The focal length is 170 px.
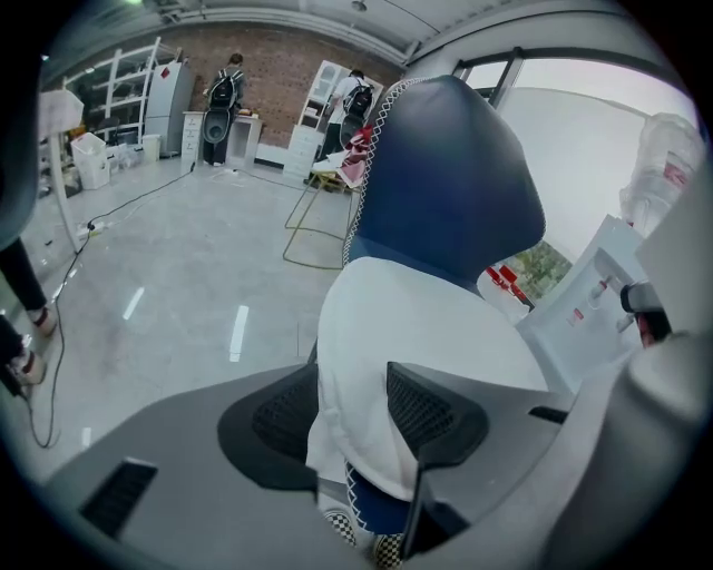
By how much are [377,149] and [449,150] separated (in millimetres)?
115

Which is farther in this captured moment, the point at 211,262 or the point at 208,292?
the point at 211,262

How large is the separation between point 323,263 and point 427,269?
723mm

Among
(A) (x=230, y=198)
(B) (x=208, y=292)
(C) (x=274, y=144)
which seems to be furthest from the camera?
(C) (x=274, y=144)

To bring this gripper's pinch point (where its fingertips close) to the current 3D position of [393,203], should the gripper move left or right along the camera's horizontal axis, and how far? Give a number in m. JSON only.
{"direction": "right", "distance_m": 0.055}

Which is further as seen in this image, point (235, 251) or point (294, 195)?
point (294, 195)

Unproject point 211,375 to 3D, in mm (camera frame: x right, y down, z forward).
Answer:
(-426, 282, 371)

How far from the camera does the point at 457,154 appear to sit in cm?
20.4

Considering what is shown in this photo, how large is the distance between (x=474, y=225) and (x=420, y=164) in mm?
172

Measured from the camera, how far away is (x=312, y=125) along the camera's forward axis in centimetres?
213.0

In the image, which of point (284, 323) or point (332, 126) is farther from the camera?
point (332, 126)

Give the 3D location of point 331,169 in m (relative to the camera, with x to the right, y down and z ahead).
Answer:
(-0.108, -0.504, 0.683)

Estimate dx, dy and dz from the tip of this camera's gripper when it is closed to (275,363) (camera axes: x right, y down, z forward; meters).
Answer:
(-0.264, 0.214, 0.376)

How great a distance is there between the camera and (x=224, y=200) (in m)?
1.099

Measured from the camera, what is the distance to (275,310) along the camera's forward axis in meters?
0.630

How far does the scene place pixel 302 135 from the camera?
1911mm

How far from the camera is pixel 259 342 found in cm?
51.3

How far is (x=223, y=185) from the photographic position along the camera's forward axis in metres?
1.303

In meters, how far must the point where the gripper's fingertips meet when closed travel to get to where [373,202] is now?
0.240

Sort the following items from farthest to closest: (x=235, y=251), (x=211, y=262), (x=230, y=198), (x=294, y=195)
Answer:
1. (x=294, y=195)
2. (x=230, y=198)
3. (x=235, y=251)
4. (x=211, y=262)

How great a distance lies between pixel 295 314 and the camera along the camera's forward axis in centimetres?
65.4

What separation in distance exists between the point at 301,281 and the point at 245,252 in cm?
34.8

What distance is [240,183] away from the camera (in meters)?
1.466

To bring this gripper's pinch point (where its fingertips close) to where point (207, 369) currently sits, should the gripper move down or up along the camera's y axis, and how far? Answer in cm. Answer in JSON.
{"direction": "down", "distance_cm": 21.3}

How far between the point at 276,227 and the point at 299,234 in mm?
162

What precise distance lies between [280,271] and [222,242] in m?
0.395

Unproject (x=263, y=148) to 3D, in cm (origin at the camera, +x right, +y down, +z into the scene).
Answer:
(-160.2, -231.6, 229.5)
